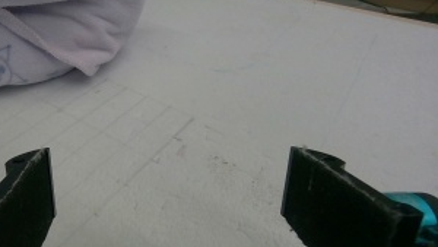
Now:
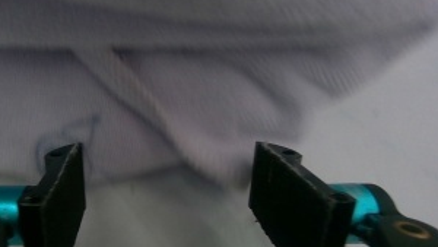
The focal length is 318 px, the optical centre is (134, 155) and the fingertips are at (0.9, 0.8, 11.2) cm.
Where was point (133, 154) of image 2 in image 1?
[31, 63]
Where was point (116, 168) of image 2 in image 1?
[24, 72]
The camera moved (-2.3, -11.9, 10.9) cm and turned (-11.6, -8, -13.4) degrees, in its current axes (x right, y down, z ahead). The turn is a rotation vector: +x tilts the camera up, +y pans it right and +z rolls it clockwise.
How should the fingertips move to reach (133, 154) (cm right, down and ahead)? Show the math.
Same point in image 1: (31, 63)
Lens distortion: small
With the camera's turn undone = (31, 63) rotated by (11.6, 8, 13.4) degrees = (104, -26)
Parallax in y = -26 − 154 = -180 px
Pixels from centre = -26 − 155 = -181 px
Depth = (focal length × move down − pixels from centre × move ahead) / parallax = (318 × (-11.9) − (-181) × 10.9) / (-180) = (-3784.2 − (-1972.9)) / (-180) = -1811.3 / (-180) = 10.1 cm
Right of the camera = (x − centre x) × depth / focal length = (133 − 134) × 10.1 / 318 = 0.0 cm
Down from the camera = (y − centre y) × depth / focal length = (154 − 155) × 10.1 / 318 = 0.0 cm
Offset = (right, down, depth) − fingertips = (0.0, 0.0, 10.1) − (0.9, 0.8, 11.2) = (-0.9, -0.8, -1.1) cm
Is that point where the fingertips would close? maybe
